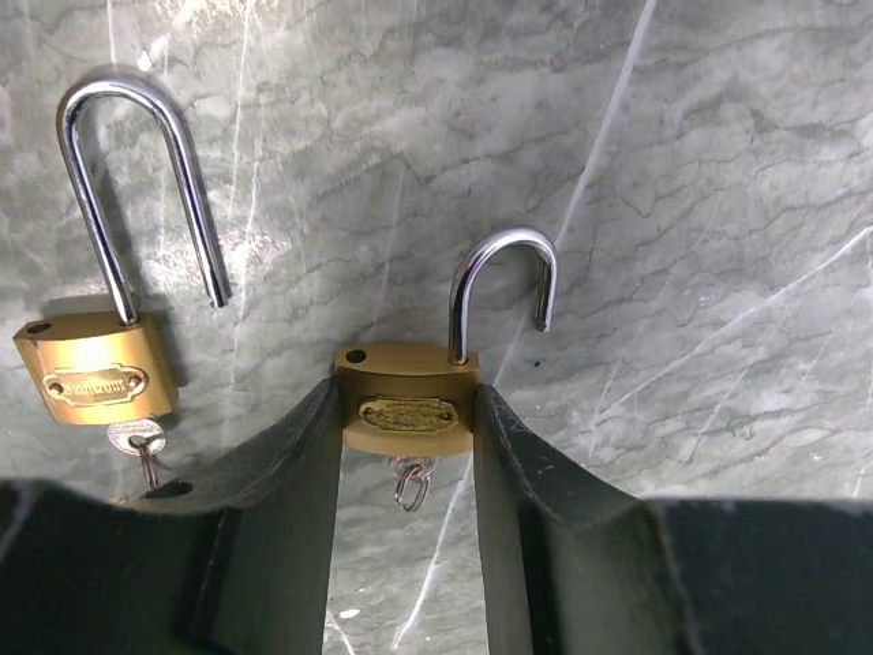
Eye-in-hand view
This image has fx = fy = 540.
- Would a move to the left bring the gripper in line with the brass padlock at (x=98, y=367)?
= Yes
